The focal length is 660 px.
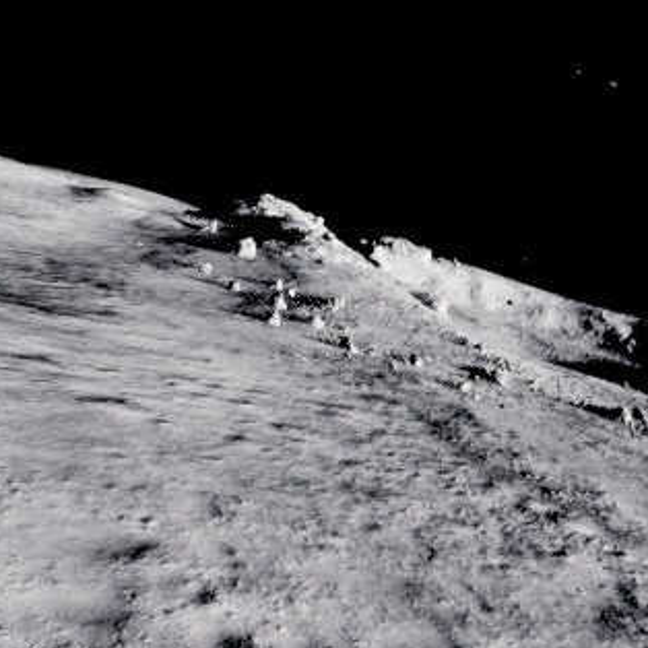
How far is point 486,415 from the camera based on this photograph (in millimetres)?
36846

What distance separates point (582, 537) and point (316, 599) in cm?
1063

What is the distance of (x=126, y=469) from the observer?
36.9 feet

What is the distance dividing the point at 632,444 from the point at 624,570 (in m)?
31.8

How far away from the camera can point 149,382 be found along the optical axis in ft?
62.3

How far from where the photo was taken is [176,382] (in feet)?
66.8

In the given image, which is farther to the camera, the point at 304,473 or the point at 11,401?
the point at 304,473

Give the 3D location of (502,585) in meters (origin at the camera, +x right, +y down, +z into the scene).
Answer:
(3.06, 4.25, 11.88)

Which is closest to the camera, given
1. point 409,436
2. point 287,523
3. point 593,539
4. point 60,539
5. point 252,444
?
point 60,539

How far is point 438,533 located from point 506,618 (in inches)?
126

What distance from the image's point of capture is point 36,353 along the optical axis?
1795 centimetres

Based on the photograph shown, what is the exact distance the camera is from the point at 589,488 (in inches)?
960

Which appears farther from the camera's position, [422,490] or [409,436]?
[409,436]

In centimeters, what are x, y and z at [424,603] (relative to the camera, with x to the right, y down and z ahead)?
(145, 374, 996)

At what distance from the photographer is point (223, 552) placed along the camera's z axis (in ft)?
30.5

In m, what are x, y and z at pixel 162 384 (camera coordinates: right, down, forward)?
(-4.32, 1.48, 19.29)

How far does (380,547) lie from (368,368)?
31.5 metres

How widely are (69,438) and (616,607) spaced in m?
9.98

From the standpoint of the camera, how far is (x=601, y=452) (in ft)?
116

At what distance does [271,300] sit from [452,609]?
59.9m

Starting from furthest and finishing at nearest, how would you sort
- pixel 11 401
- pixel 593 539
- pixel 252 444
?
pixel 593 539
pixel 252 444
pixel 11 401

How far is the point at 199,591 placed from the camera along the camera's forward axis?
800cm

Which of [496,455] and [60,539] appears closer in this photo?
[60,539]
